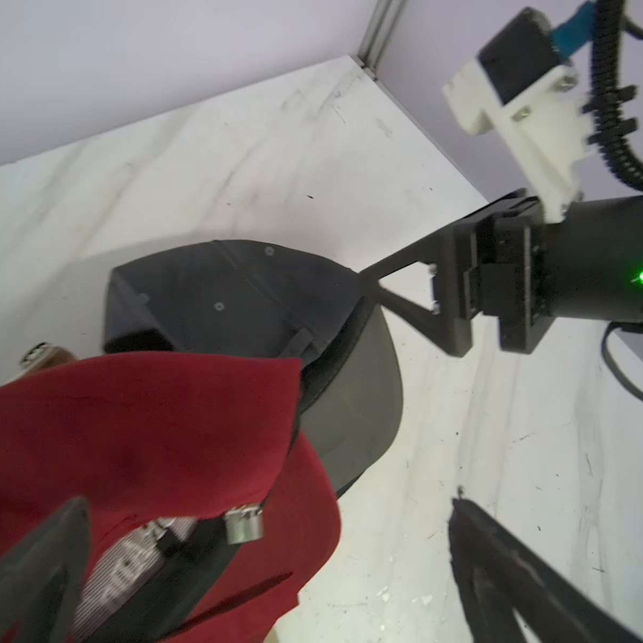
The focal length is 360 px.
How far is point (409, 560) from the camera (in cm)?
29.8
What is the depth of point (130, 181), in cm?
38.3
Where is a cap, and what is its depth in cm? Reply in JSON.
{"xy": [225, 298], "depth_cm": 32.1}
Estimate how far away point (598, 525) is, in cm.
34.8
